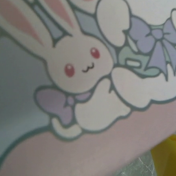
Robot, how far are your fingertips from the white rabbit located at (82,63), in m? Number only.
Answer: 0.074
